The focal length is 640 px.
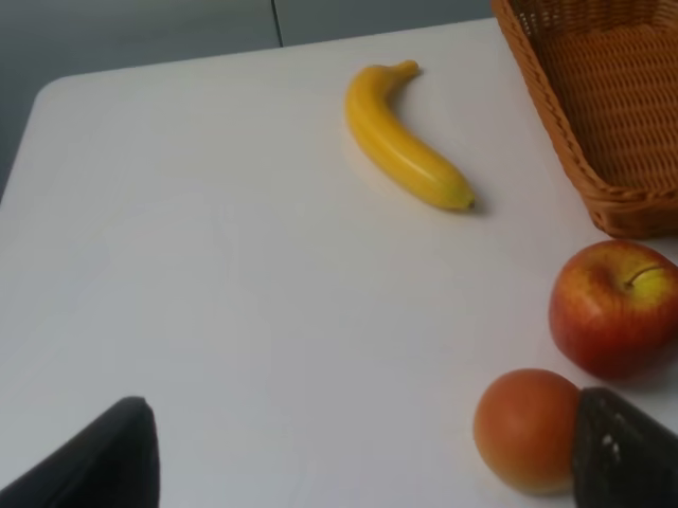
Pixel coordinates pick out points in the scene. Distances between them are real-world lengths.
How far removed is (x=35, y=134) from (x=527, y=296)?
46.0 centimetres

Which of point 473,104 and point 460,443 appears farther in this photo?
point 473,104

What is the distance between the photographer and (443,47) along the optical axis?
0.63 metres

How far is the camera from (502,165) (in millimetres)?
527

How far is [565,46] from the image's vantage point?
58.5cm

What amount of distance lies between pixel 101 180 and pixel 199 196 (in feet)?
0.30

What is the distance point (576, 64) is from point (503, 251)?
0.686ft

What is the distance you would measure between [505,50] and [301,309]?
34.2 centimetres

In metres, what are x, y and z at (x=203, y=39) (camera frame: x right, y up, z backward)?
(-0.152, 0.235, -0.695)

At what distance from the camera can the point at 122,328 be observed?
1.500ft

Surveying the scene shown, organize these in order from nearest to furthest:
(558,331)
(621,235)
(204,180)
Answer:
1. (558,331)
2. (621,235)
3. (204,180)

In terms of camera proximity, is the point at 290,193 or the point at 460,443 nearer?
the point at 460,443

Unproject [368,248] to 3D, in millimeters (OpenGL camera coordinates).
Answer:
(18, 8, -486)

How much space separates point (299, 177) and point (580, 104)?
240 mm

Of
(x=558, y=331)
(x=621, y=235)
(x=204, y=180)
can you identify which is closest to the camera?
(x=558, y=331)

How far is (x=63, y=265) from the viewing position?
0.50 m

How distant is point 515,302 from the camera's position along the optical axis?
44.6 centimetres

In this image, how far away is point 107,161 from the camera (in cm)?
56.8

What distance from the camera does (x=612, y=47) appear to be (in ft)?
1.90

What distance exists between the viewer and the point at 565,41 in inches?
23.19

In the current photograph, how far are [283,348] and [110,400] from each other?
0.381 ft

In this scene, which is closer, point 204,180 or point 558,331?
point 558,331

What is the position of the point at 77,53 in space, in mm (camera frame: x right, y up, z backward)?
(-286, 219, -695)
